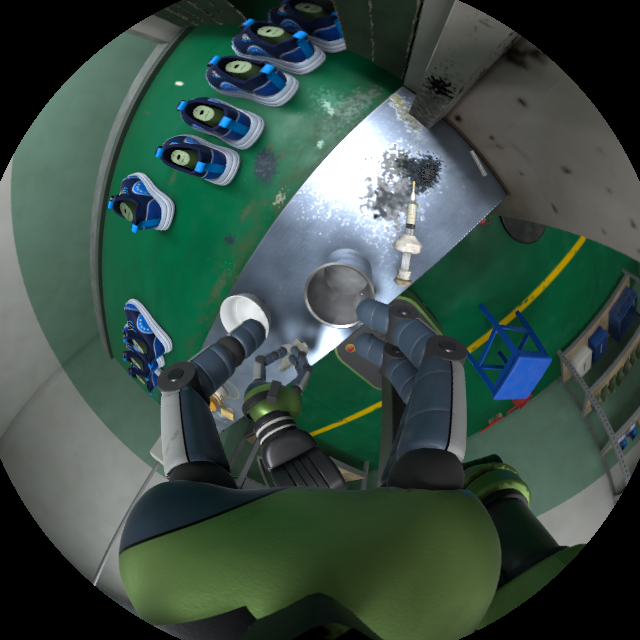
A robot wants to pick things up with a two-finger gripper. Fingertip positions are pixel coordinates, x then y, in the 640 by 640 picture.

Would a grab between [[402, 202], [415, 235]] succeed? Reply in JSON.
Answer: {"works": false, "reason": "finger_hits_object"}

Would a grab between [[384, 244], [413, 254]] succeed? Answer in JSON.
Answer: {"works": false, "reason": "blocked"}

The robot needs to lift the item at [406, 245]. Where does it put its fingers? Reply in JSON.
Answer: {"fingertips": [[385, 229], [429, 249]]}

